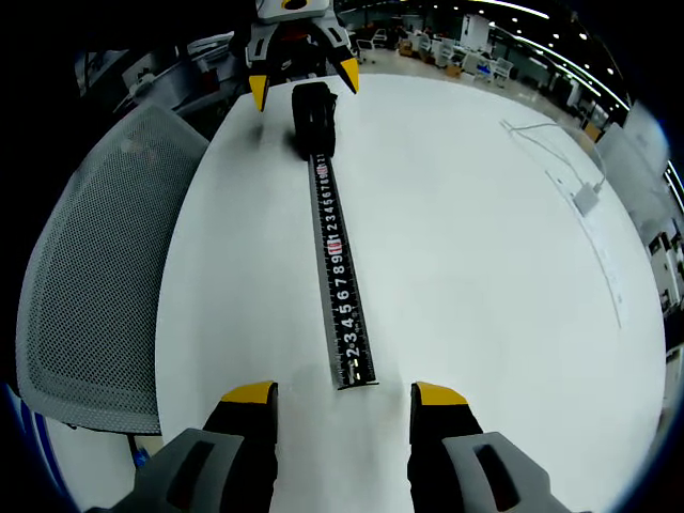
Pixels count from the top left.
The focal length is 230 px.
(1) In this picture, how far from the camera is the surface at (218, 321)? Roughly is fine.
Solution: From where the picture was taken, the surface at (218, 321) is about 16 cm away.
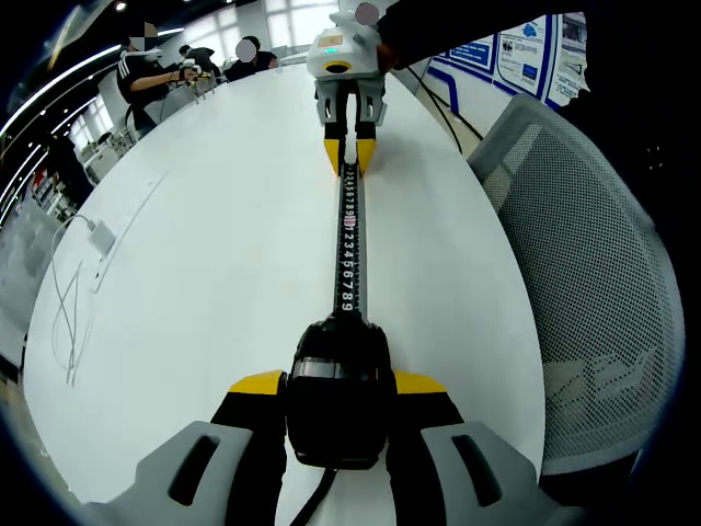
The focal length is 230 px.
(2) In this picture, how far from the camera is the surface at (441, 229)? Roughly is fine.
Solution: From where the picture was taken, the surface at (441, 229) is about 23 cm away.
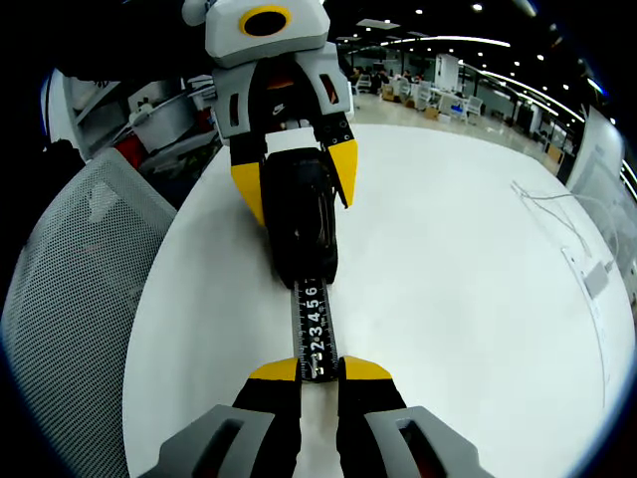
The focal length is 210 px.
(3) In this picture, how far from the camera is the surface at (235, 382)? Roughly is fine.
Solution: From where the picture was taken, the surface at (235, 382) is about 11 cm away.
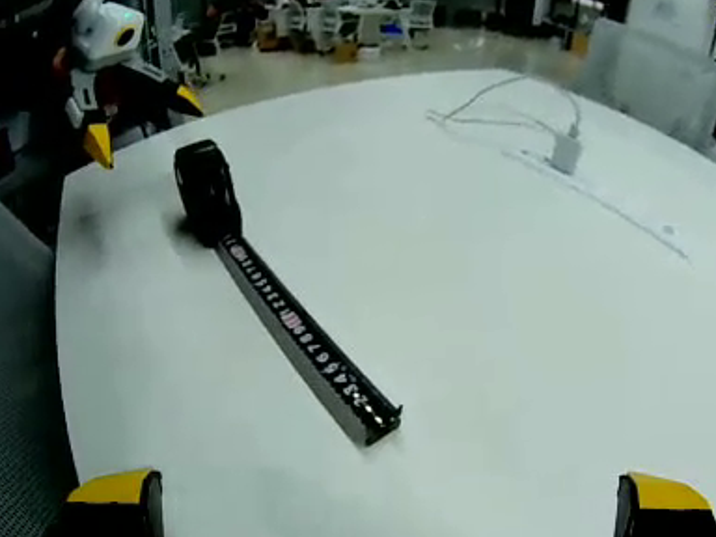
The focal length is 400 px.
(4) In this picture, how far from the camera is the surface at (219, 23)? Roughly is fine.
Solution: From where the picture was taken, the surface at (219, 23) is about 432 cm away.
